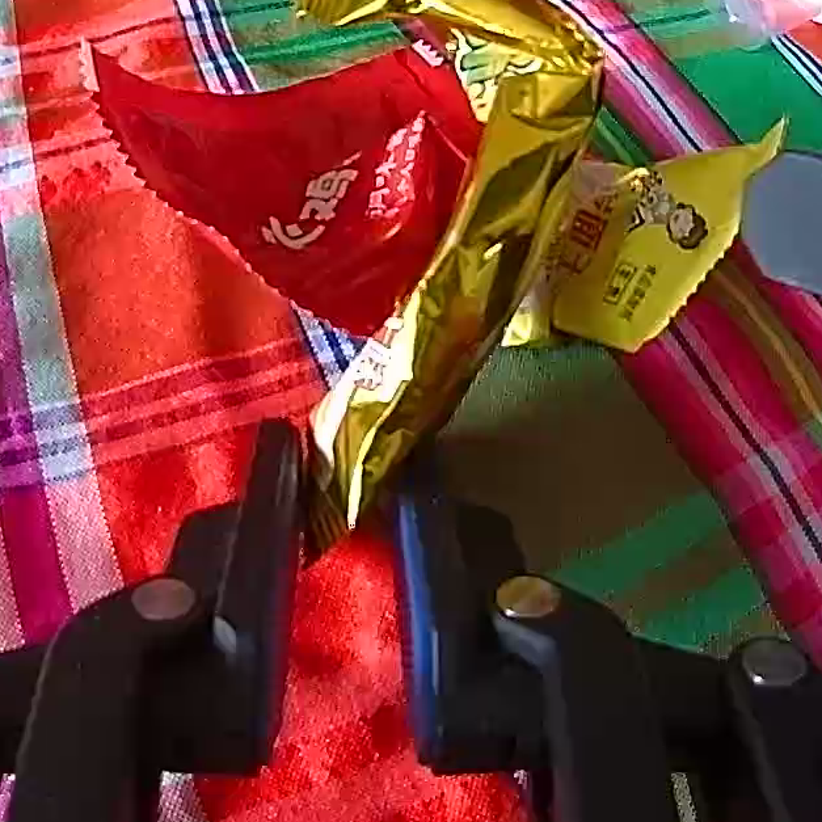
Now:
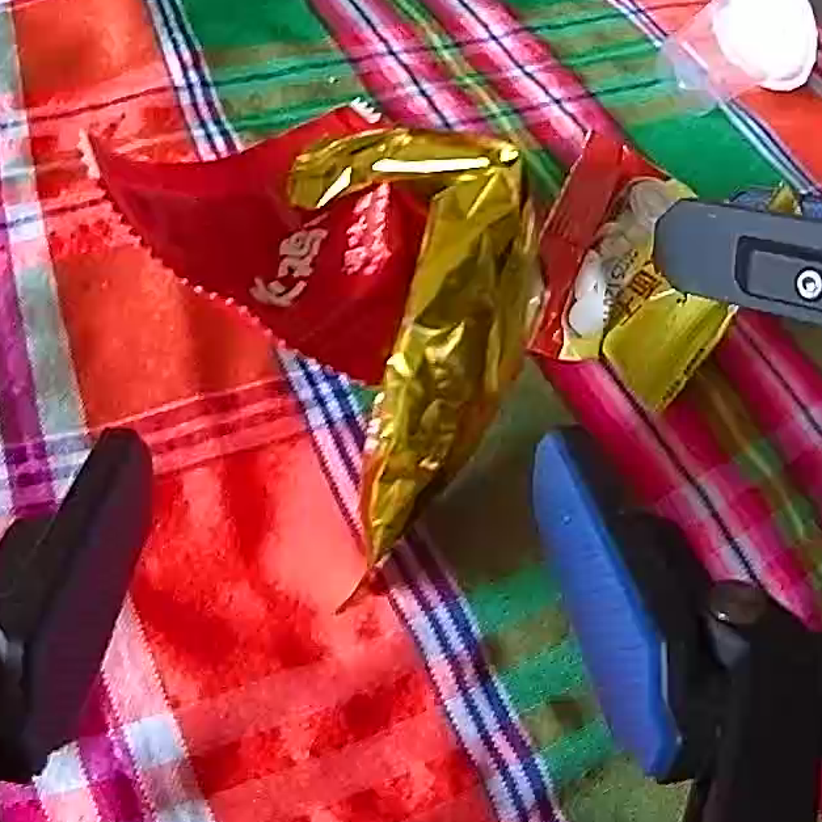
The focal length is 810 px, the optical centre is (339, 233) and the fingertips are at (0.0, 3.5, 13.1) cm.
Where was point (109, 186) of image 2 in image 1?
[113, 119]
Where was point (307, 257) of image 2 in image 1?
[332, 200]
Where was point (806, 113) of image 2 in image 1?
out of view
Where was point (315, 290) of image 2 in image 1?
[334, 236]
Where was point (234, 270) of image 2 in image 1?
[251, 211]
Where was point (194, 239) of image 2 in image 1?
[211, 174]
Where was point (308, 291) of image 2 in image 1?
[326, 237]
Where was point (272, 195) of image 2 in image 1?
[300, 127]
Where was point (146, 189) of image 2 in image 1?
[160, 116]
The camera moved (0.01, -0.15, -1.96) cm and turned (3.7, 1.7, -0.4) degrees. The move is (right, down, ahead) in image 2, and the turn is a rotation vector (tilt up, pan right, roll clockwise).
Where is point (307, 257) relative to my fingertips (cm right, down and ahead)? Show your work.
Same point in image 1: (332, 200)
Lens distortion: small
Corrected for the turn = (332, 200) rotated by (-3.7, -1.7, 0.4) degrees = (308, 252)
Parallax in y = 252 - 257 = -5 px, too small to triangulate
Estimated depth: about 14.8 cm
Right of the camera = (x - centre x) * depth / focal length = (307 - 339) * 14.8 / 810 = -0.6 cm
Down from the camera = (y - centre y) * depth / focal length = (257 - 233) * 14.8 / 810 = 0.4 cm
Offset = (right, down, depth) - fingertips = (-0.6, 0.4, 14.8) - (0.0, 3.5, 13.1) = (-0.6, -3.1, 1.7) cm
Would closing now pinch that exact spot? no
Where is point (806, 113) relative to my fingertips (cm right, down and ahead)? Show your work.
Same point in image 1: out of view, so can't triangulate
Estimated depth: about 23.8 cm
Right of the camera: about 15.8 cm
Down from the camera: about -4.1 cm
Offset = (right, down, depth) - fingertips = (15.8, -4.1, 23.8) - (0.0, 3.5, 13.1) = (15.8, -7.6, 10.7) cm
Would closing now pinch that exact spot? no
